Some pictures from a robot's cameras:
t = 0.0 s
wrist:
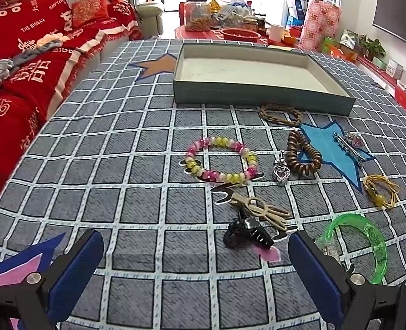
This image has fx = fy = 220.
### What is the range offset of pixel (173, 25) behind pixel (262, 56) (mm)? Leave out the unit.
2621

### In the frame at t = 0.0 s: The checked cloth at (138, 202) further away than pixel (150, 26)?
no

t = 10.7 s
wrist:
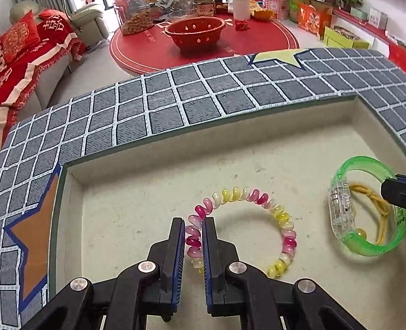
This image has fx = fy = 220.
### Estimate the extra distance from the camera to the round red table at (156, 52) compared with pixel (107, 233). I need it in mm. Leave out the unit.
476

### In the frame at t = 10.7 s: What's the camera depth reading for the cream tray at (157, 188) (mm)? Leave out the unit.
176

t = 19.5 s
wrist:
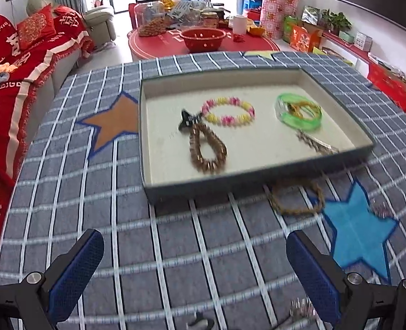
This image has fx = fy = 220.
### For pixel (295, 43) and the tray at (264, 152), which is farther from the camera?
pixel (295, 43)

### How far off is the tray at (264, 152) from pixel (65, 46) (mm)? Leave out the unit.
1765

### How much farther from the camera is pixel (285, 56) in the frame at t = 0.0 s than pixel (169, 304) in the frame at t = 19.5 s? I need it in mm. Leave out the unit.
283

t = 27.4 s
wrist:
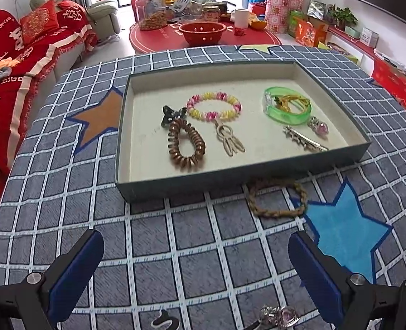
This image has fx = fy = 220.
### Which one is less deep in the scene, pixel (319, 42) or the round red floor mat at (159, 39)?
round red floor mat at (159, 39)

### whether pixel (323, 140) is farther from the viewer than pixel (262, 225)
yes

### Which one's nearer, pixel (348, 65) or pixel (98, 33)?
pixel (348, 65)

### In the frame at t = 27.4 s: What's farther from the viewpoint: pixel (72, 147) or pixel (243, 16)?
pixel (243, 16)

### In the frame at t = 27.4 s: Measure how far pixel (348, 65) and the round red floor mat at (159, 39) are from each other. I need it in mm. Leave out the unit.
755

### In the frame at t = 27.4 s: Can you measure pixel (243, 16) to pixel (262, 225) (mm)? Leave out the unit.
1086

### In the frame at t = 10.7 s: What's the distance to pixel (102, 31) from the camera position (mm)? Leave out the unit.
1804

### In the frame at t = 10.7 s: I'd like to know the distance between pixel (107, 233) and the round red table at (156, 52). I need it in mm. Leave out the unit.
635

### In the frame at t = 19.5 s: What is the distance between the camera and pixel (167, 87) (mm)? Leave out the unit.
334

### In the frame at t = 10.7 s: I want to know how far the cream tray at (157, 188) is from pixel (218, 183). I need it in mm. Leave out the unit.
50

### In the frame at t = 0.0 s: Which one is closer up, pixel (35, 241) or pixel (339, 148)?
pixel (35, 241)

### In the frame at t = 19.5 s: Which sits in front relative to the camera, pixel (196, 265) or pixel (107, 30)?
pixel (196, 265)

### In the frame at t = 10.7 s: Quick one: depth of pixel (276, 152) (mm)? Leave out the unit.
185

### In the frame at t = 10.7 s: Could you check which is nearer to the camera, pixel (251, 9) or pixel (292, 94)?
pixel (292, 94)

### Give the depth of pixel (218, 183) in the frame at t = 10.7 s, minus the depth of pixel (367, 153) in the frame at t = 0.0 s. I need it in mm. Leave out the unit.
-75

